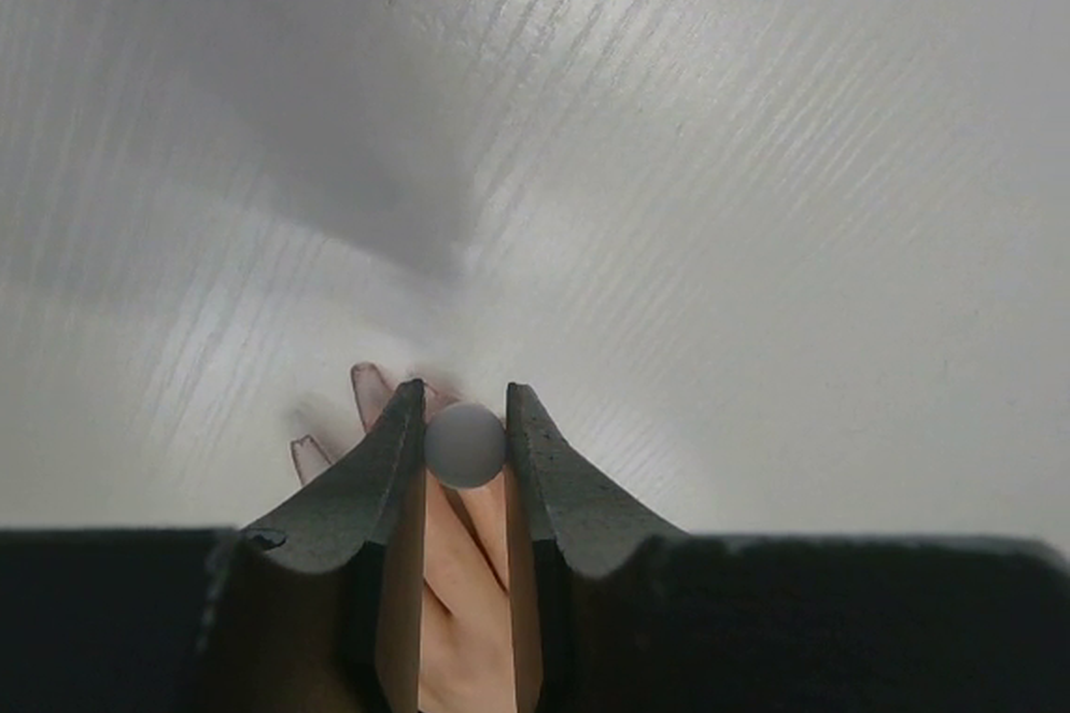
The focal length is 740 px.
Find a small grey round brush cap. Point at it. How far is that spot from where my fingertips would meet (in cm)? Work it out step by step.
Where the fingertips would meet: pixel (468, 396), depth: about 14.9 cm
Small grey round brush cap: pixel (469, 445), depth: about 12.5 cm
Ahead = object depth - fingertip depth = 12.5 - 14.9 = -2.4 cm
Right of the fingertips: about 0.0 cm
Down from the fingertips: about 0.6 cm
Distance = sqrt(ahead^2 + right^2 + down^2) = sqrt((-2.4)^2 + 0.0^2 + 0.6^2) = 2.5 cm
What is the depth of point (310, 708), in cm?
5.2
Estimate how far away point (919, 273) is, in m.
0.185
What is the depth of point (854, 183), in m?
0.165
